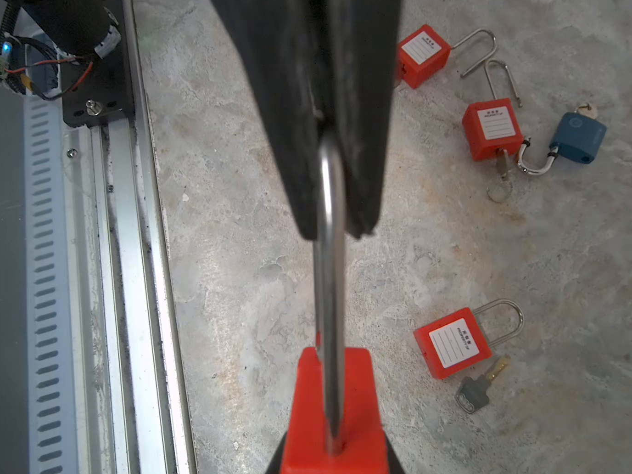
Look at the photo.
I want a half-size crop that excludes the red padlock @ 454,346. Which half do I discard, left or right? right
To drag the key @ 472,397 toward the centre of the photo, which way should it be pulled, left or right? left
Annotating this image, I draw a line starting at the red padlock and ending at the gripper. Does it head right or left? left
